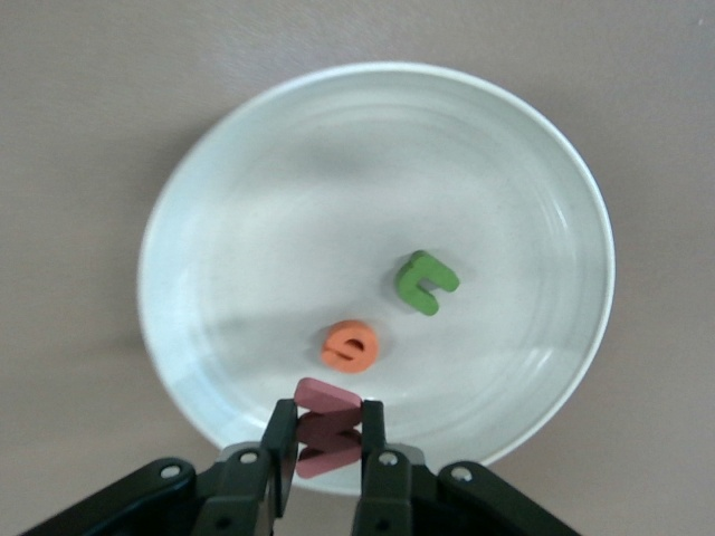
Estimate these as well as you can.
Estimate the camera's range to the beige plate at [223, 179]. It's roughly 0.174 metres from the lens.
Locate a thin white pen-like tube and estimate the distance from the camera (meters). This photo doesn't show any thin white pen-like tube.
